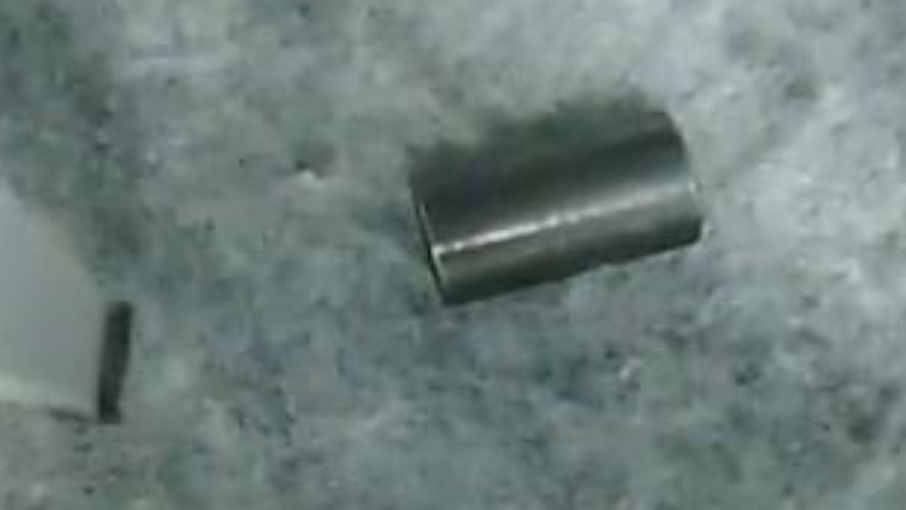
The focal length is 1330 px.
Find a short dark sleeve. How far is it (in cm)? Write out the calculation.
Location: (556, 198)
Edge pixels: (422, 232), (691, 162)
Size in the image = sqrt((691 - 422)**2 + (232 - 162)**2) = 278 px
True size ~ 3.4 cm
Distance from the camera = focal length * true size / size in the image = 1330 * 3.4 / 278 = 16.3 cm
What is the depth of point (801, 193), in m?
0.173
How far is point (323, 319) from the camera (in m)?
0.170
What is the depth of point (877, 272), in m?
0.170
